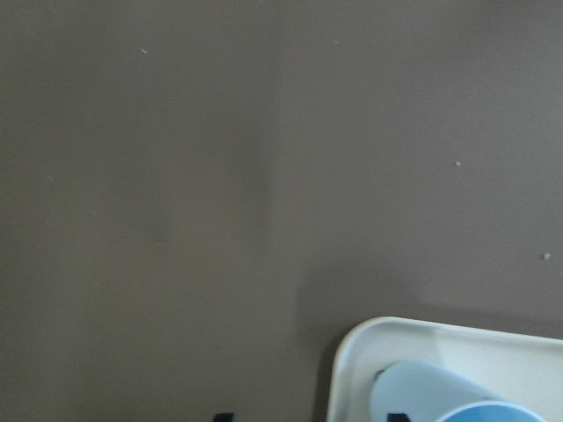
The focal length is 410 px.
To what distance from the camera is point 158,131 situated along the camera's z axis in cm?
24.8

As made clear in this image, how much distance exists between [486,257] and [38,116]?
290mm

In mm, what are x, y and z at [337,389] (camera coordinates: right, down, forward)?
(35, 110, 256)

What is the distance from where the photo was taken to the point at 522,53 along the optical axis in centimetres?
26.4

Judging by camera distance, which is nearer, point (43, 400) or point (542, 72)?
point (43, 400)

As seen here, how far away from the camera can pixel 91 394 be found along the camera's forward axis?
0.804 feet

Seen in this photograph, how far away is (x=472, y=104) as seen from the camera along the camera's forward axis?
0.262 metres

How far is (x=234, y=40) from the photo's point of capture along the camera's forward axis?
0.824 feet

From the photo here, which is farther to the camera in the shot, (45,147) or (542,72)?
(542,72)

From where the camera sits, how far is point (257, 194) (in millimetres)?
252

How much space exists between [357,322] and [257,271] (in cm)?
7.1

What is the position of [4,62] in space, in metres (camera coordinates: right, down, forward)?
(-0.165, -0.090, 0.242)

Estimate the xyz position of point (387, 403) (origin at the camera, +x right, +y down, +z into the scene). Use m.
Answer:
(0.058, 0.105, 0.226)

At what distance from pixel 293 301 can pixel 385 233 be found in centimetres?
7.2

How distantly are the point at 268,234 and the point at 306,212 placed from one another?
0.027 metres

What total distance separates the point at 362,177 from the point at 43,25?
0.701 feet

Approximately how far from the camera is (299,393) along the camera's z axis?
0.834 ft

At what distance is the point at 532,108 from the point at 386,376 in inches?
7.68

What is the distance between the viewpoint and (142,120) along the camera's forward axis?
0.247 m

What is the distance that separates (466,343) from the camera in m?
0.260
